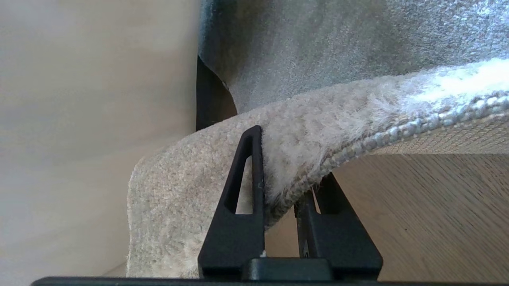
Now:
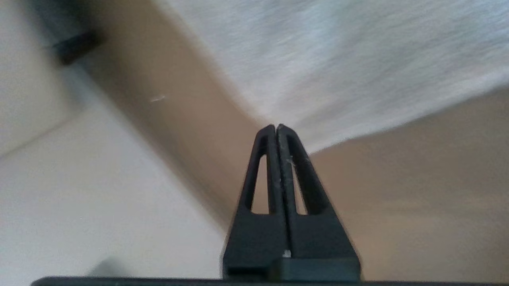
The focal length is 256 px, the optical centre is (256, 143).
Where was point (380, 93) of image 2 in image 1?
out of view
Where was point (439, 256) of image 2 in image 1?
out of view
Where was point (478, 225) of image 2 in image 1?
out of view
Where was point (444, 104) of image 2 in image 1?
out of view
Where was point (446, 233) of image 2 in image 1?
out of view
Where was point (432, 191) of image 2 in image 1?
out of view
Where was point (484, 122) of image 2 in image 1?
out of view
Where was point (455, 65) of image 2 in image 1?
out of view
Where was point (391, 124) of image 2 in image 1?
out of view
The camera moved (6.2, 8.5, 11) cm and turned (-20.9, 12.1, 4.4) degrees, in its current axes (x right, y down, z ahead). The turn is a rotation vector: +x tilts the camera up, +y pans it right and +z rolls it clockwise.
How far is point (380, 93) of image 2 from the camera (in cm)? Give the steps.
Match in image 1: out of view, so can't triangulate
Depth by eye: about 23.9 cm
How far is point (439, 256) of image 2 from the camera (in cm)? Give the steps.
Match in image 1: out of view, so can't triangulate
Depth by eye: about 29.8 cm
